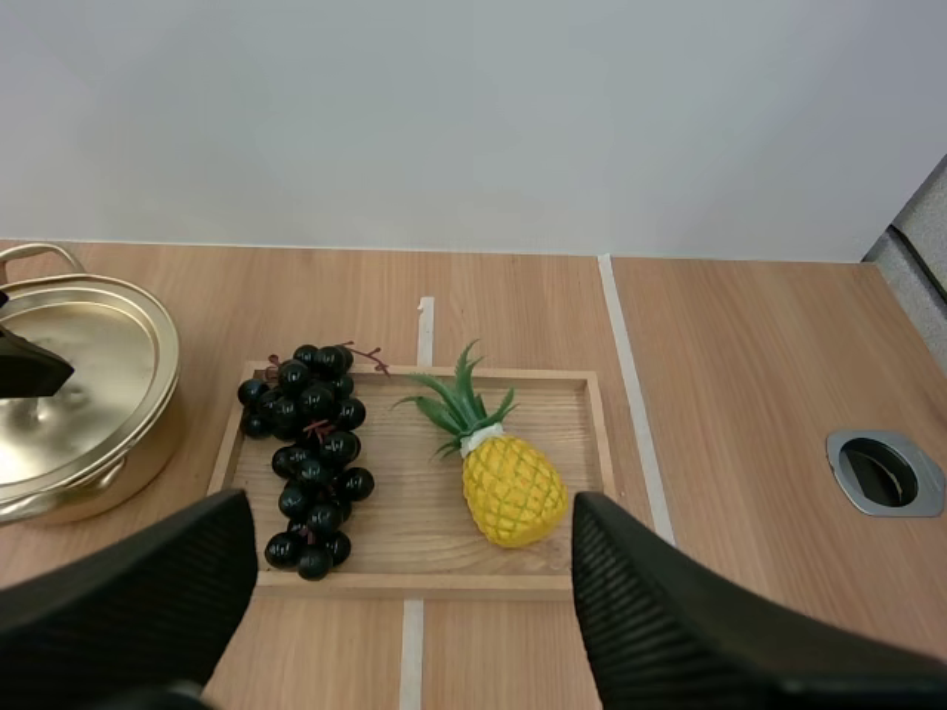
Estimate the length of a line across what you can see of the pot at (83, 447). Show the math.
True size ~ 16.2 cm
Opposite edges: (91, 275), (91, 515)
Size in pixels = 515 - 275 = 240 px
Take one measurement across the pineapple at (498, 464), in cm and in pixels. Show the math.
True size ~ 10.9 cm
Opposite edges: (450, 388), (545, 536)
Size in pixels = sqrt((545 - 450)**2 + (536 - 388)**2) = 176 px
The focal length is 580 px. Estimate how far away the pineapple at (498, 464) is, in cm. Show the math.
Distance from the camera = focal length * true size / size in pixels = 580 * 10.9 / 176 = 35.9 cm
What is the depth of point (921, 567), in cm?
38.0
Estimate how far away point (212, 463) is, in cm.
40.0
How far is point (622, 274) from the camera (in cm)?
53.2
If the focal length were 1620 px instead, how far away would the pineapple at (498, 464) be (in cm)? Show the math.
Distance from the camera = focal length * true size / size in pixels = 1620 * 10.9 / 176 = 100.3 cm
